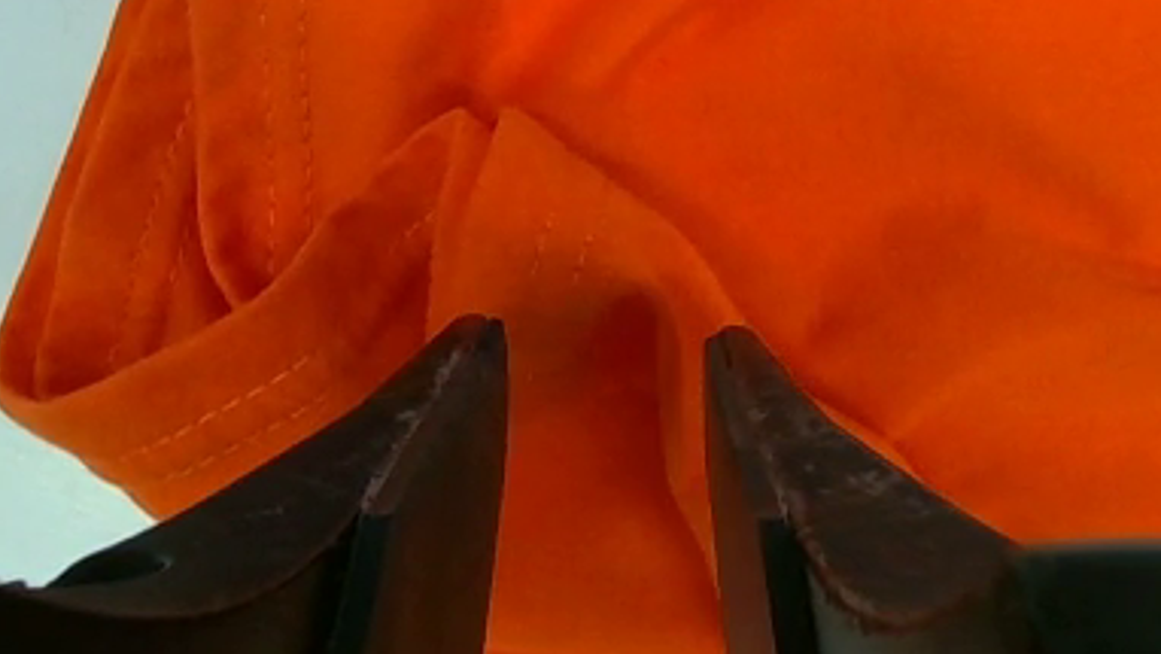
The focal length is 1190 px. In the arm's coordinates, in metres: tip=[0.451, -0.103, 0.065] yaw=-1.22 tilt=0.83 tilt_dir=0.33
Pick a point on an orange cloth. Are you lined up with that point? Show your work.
Orange cloth: pixel (1147, 220)
Where the gripper would land, going straight down: (610, 313)
Gap right in the image: about 0.085 m
Gap up in the image: about 0.013 m
Image right, in the arm's axes = (cos(yaw), sin(yaw)) = (cos(-1.22), sin(-1.22)) = (0.344, -0.939)
Image up, in the arm's axes = (-sin(yaw), cos(yaw)) = (0.939, 0.344)
Move = gap right * image right + gap up * image up = 0.085 * (0.344, -0.939) + 0.013 * (0.939, 0.344) = (0.041, -0.075) m
New position = tip + move = (0.451, -0.103) + (0.041, -0.075) = (0.492, -0.178) m
Length of the move = sqrt(0.041^2 + (-0.075)^2) = 0.085 m
Lined up (within 0.02 m)? 0.085 >= 0.02, so no
